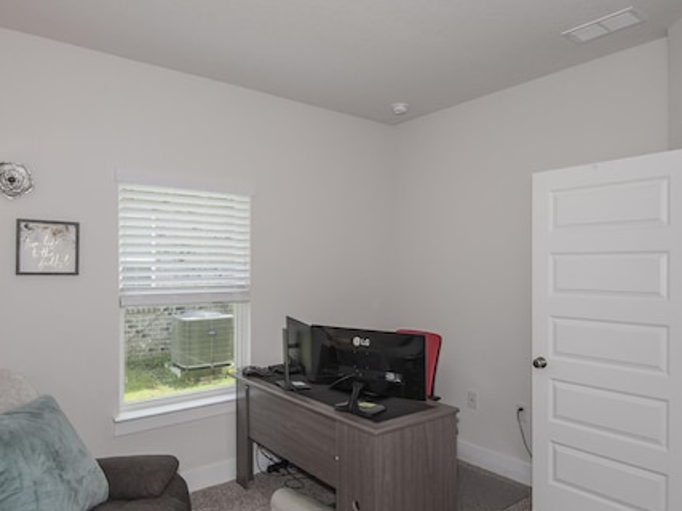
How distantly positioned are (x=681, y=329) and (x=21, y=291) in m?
3.42

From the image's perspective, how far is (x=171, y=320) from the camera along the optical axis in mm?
3314

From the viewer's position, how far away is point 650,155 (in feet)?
8.34

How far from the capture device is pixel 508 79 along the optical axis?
344cm

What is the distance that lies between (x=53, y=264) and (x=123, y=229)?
1.48 feet

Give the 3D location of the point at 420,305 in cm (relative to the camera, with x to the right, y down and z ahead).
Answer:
(68, 43, 422)

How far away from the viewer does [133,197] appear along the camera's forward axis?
3102mm

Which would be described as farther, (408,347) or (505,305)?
(505,305)

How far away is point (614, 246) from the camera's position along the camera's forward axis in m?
2.66

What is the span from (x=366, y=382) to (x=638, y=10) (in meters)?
2.33

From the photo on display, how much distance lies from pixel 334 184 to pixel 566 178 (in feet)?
5.96

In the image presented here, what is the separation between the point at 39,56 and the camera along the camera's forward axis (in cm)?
277

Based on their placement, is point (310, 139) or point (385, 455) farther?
point (310, 139)

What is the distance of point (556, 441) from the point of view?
2884 mm

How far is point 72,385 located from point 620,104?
3639mm

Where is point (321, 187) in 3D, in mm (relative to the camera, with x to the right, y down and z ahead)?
(-158, -543, 4013)

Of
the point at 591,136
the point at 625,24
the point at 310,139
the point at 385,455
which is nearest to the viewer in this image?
the point at 385,455

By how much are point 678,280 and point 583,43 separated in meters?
1.44

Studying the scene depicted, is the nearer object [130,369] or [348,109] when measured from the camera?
[130,369]

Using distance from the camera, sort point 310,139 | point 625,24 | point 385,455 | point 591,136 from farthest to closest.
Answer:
point 310,139 → point 591,136 → point 625,24 → point 385,455

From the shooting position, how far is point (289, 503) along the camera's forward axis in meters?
2.84

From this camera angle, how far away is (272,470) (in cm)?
353

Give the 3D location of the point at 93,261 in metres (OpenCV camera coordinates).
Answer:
(-1.48, 0.04, 2.93)
